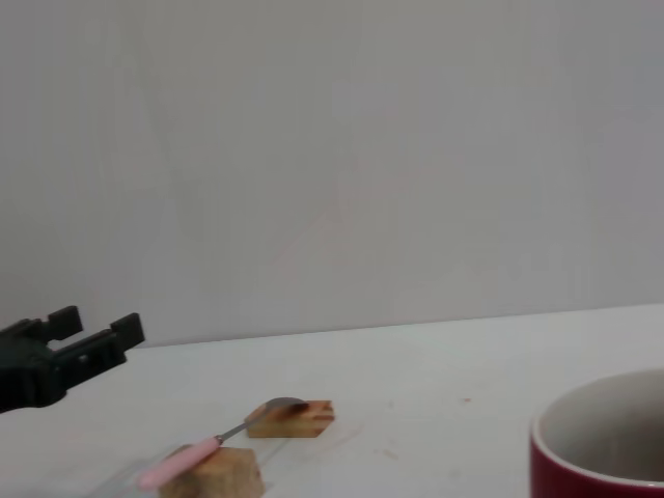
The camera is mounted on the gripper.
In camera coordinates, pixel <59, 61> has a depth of 26.5 inches.
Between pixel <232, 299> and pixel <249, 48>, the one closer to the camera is pixel <249, 48>.
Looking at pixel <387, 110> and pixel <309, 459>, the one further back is pixel <387, 110>.
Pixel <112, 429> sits 20.9 inches from the camera.
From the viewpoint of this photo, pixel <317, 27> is 22.4 inches away.
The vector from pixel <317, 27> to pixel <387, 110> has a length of 3.8 inches.
